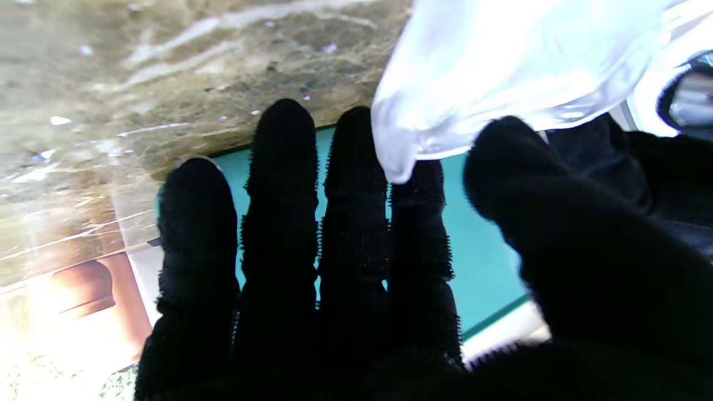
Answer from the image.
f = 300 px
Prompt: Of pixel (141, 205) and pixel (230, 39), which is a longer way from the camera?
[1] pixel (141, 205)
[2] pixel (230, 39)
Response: 1

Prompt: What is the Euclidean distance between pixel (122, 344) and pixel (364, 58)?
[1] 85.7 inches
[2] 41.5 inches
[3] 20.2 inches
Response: 3

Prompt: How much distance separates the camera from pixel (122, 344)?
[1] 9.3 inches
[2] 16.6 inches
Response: 2

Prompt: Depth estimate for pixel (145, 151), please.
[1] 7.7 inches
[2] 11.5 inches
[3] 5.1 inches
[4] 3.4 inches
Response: 3

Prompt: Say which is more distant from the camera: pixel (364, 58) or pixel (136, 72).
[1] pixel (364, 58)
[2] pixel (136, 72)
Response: 1

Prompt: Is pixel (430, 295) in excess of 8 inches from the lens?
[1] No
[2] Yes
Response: 1

